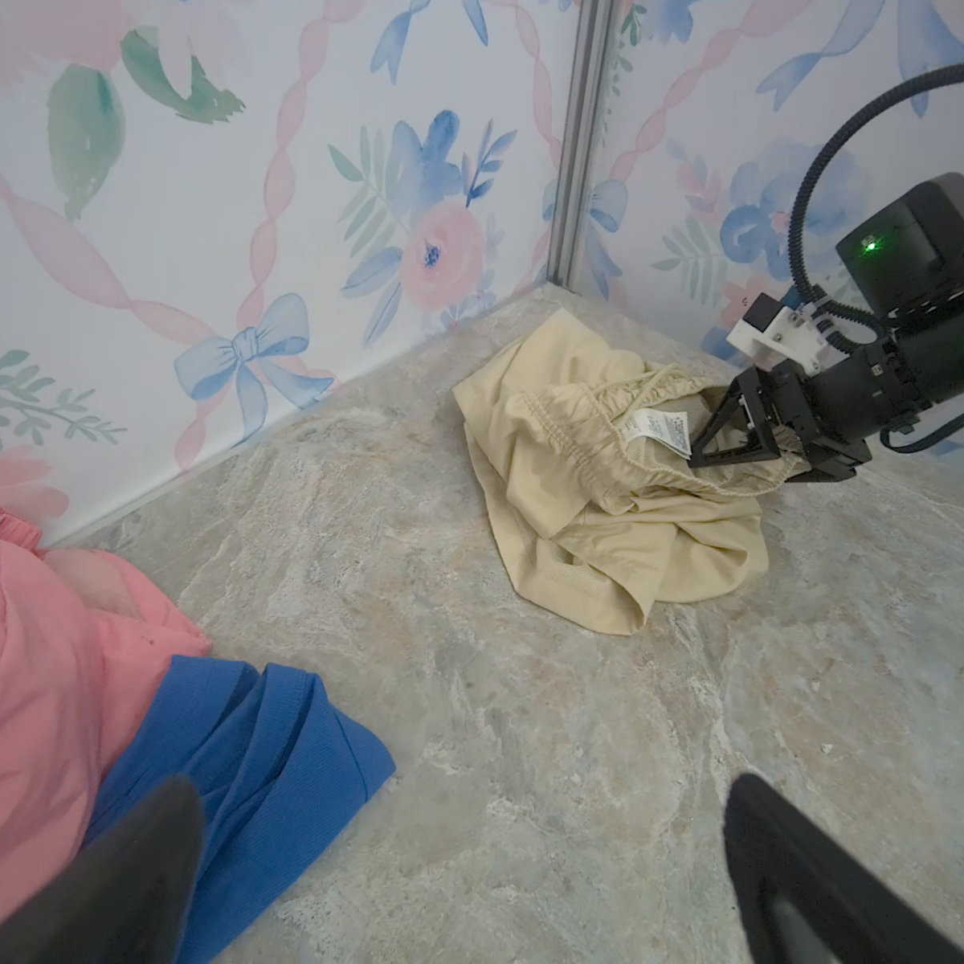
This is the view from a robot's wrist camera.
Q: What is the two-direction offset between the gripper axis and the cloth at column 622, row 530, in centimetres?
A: Right by 14.0 centimetres, down by 14.7 centimetres.
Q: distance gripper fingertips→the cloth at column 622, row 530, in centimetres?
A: Around 39.1 centimetres.
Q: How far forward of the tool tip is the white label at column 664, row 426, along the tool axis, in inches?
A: Around 14.2 inches.
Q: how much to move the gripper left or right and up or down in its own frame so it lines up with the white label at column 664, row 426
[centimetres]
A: Right by 17.2 centimetres, down by 6.9 centimetres.
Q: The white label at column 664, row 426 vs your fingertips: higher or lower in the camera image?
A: Higher.
